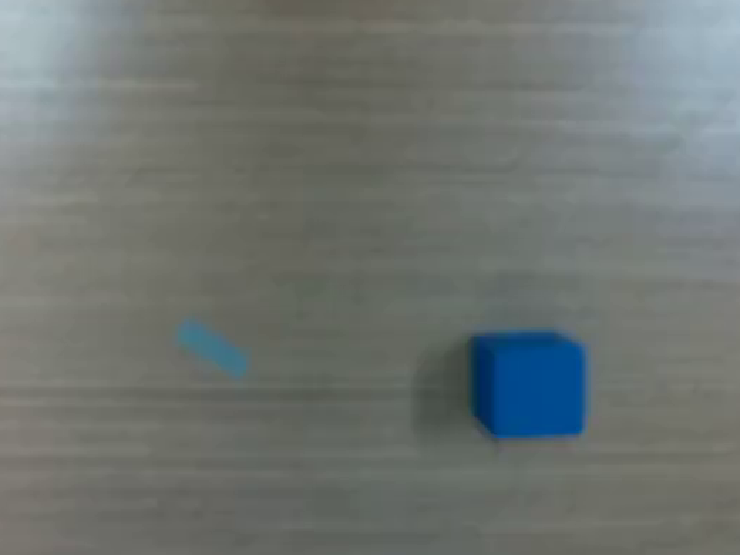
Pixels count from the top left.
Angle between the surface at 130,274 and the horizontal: 0°
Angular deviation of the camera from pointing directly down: 11°
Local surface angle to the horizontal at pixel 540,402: 1°
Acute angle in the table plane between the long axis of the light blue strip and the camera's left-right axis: 34°
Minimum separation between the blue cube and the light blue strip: 67 mm
